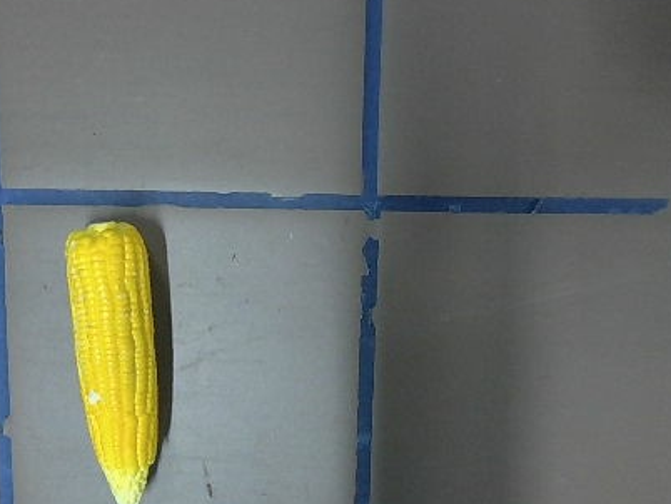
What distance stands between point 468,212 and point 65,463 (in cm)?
31.3

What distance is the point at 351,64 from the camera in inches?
18.91

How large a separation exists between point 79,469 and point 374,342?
0.216m

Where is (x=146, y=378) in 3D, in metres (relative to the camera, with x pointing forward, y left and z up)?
(0.467, 0.116, -0.077)

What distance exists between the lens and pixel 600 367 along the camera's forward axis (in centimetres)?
50.7

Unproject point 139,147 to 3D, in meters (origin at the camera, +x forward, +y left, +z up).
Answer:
(0.483, 0.123, 0.065)

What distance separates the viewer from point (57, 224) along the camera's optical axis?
0.488 m

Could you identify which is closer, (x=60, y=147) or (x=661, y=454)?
(x=60, y=147)

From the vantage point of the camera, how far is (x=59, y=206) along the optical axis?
19.17 inches

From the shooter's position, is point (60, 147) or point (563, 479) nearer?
point (60, 147)

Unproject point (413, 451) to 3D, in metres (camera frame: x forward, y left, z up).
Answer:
(0.511, -0.051, -0.132)

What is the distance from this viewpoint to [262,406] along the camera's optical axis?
50.6 centimetres

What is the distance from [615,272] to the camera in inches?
19.69

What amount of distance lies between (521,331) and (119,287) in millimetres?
255

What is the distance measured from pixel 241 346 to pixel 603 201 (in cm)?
24.7

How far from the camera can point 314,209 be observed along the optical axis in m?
0.491

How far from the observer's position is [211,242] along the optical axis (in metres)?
0.492

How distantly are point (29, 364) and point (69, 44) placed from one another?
0.679ft

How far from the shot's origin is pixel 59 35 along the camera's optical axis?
473 mm

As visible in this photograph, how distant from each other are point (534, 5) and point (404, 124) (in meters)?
0.104
